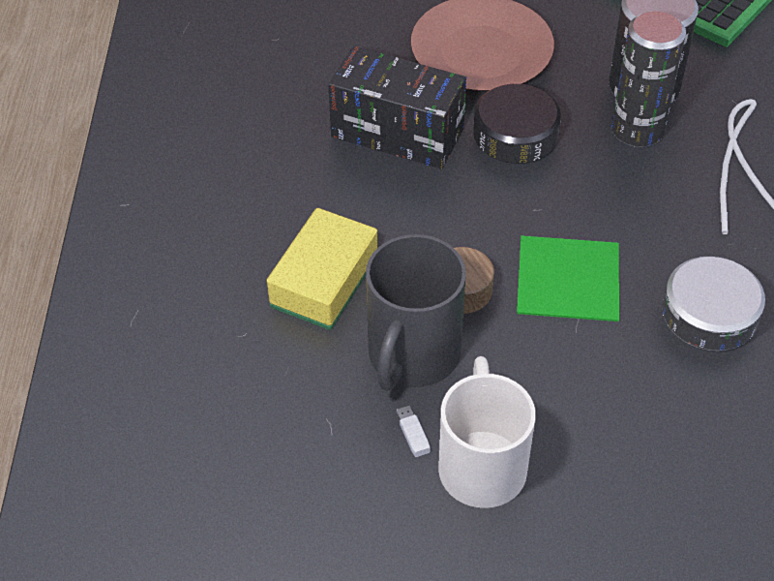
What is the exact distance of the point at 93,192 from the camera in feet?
4.207

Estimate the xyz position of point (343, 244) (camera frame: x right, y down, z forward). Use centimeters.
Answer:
(-3.9, -4.1, 118.6)

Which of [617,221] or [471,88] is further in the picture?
[471,88]

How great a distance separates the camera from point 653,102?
126.3cm

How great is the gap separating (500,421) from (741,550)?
0.214m

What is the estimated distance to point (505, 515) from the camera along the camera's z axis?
1058 mm

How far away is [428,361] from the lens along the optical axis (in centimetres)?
110.9

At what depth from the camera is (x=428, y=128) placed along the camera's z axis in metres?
1.262

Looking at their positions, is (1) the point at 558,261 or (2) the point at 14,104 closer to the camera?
(1) the point at 558,261

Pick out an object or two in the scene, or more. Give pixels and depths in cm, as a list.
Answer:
- box (397, 107): 125.7 cm
- plate (484, 42): 141.0 cm

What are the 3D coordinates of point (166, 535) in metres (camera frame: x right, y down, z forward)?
(-0.175, 0.195, 1.048)

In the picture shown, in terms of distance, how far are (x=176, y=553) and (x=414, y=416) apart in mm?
224

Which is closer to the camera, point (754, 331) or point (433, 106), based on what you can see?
point (754, 331)

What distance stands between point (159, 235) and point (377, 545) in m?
0.386

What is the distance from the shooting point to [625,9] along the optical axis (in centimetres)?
128.2

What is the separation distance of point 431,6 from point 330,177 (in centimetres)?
27.9

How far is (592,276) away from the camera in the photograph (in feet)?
3.965

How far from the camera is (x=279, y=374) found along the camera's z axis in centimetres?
114.6
